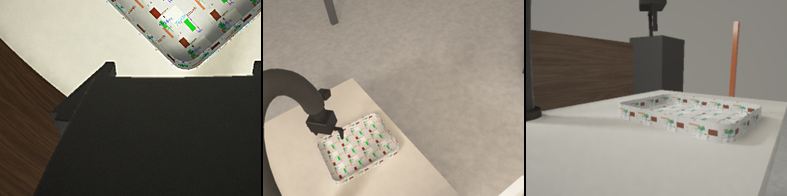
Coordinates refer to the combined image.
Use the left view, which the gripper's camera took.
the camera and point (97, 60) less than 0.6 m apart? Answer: Yes
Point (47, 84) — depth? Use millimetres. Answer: 633 mm
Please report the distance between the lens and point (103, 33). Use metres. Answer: 0.323 m
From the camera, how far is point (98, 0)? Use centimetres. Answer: 29.7 cm
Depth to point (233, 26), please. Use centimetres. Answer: 27.6 cm
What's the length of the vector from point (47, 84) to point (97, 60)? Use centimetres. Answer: 34.5 cm
